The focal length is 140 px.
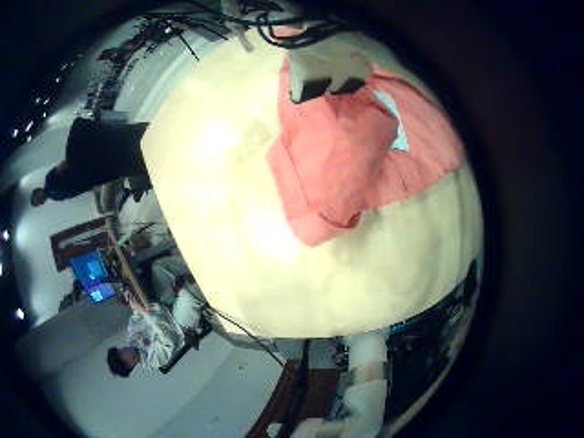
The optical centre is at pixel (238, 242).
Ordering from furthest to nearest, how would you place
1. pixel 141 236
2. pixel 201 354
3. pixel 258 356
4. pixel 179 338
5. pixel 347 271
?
pixel 141 236, pixel 201 354, pixel 258 356, pixel 179 338, pixel 347 271

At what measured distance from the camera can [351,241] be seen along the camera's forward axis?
0.173 m

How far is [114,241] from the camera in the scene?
2.557 feet

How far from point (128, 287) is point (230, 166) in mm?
1267

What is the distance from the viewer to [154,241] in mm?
2084

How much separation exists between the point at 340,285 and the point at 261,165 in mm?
249

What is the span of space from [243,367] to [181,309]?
1270 mm

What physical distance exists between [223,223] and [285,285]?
0.181 m

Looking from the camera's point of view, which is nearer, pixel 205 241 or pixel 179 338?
pixel 205 241

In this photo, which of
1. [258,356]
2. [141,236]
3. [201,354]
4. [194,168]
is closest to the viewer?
[194,168]

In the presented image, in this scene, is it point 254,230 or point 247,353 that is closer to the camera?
point 254,230

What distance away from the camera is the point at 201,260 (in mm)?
366

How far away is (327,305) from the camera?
22.3 centimetres

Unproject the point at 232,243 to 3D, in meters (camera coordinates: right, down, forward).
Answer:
(-0.013, 0.002, 0.291)

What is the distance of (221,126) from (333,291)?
0.373m

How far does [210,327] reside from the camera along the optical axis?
1.181 meters

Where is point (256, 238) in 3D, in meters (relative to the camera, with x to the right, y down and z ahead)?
(0.033, -0.009, 0.257)

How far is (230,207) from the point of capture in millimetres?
263

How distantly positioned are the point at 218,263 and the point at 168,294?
0.995 meters

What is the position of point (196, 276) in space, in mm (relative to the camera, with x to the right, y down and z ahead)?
(-133, 106, 410)

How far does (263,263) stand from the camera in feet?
0.879

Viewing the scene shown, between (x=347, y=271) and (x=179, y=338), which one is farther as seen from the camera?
(x=179, y=338)

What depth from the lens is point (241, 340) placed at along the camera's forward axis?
1735 mm
